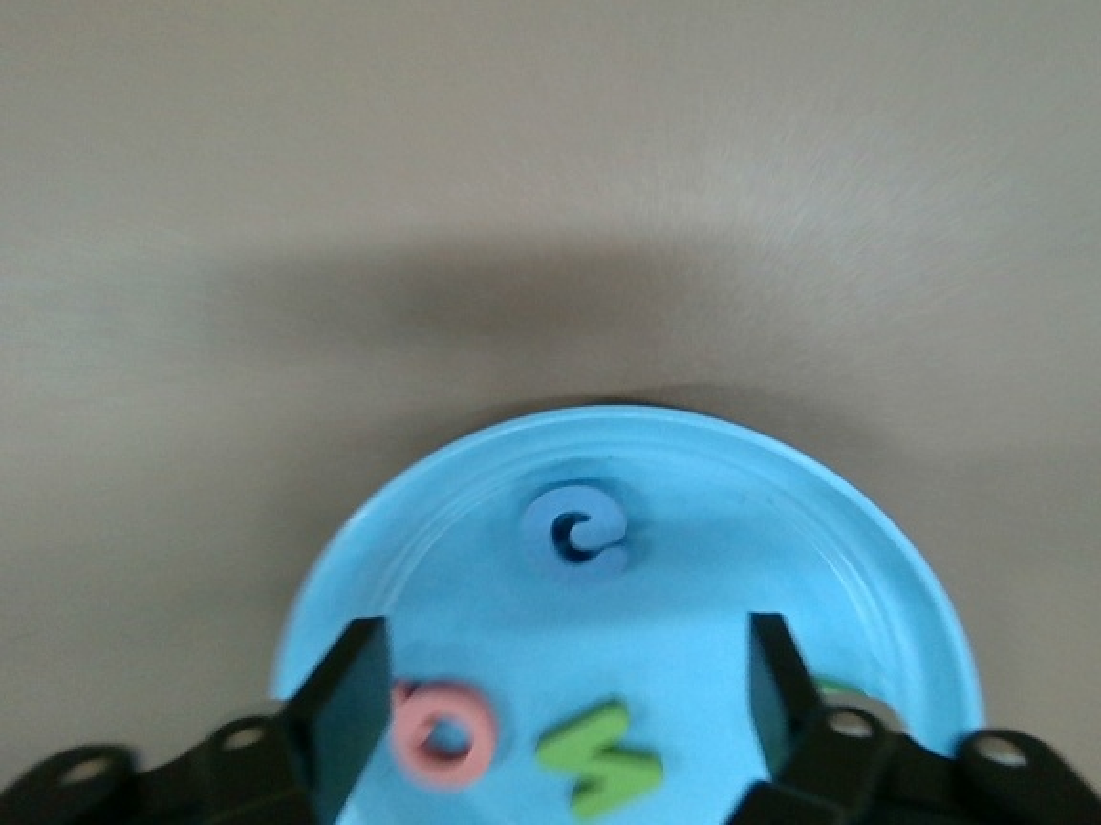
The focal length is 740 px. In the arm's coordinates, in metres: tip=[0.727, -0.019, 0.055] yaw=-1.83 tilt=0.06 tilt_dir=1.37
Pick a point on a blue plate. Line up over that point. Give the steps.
Blue plate: pixel (746, 528)
Spot straight below the gripper: (589, 549)
Offset right in the picture ≈ 0.046 m
Offset up in the picture ≈ 0.006 m
Picture right, in the arm's axes = (cos(yaw), sin(yaw)) = (cos(-1.83), sin(-1.83)) = (-0.256, -0.967)
Picture up, in the arm's axes = (-sin(yaw), cos(yaw)) = (0.967, -0.256)
Move = offset right × picture right + offset up × picture up = 0.046 × (-0.256, -0.967) + 0.006 × (0.967, -0.256) = (-0.006, -0.046) m
Goal = tip + move = (0.727, -0.019) + (-0.006, -0.046) = (0.721, -0.065) m
Length of the move = √((-0.006)² + (-0.046)²) = 0.046 m
Already lined up (within 0.02 m)? 0.046 ≥ 0.02, so no
